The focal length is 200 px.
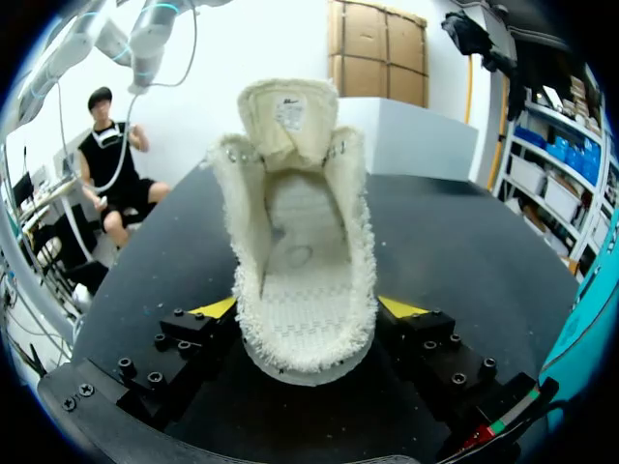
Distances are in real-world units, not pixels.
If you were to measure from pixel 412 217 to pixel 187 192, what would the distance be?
1.086ft

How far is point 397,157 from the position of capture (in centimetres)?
34.0

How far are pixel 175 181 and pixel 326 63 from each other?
1.53 meters

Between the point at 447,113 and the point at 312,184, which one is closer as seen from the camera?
the point at 312,184

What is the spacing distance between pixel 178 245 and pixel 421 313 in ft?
0.69

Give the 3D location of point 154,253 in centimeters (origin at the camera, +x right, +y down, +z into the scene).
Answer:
(-15.7, 2.5, 16.4)

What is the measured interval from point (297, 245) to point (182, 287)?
0.10 m

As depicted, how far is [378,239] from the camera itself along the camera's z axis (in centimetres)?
19.5

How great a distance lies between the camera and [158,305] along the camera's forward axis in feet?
0.38

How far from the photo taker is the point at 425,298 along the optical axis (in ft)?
0.43

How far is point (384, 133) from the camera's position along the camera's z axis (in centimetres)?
31.2

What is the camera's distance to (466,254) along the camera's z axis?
0.17 metres

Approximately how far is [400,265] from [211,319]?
15.0cm

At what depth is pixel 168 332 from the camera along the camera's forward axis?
0.204 ft

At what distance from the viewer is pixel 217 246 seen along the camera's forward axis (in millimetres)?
179

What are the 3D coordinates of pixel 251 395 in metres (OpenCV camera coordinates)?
(-0.030, 0.087, 0.078)

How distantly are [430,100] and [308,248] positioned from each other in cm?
180.2

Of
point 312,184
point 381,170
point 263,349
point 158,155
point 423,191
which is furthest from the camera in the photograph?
point 158,155

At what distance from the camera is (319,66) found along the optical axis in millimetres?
1124

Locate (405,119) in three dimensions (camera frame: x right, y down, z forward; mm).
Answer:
(171, -196, 298)

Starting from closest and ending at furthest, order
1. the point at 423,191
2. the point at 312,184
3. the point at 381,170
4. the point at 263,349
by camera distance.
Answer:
the point at 263,349 < the point at 312,184 < the point at 423,191 < the point at 381,170

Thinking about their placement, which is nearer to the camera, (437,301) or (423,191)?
(437,301)

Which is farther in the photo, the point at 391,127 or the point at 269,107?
the point at 391,127
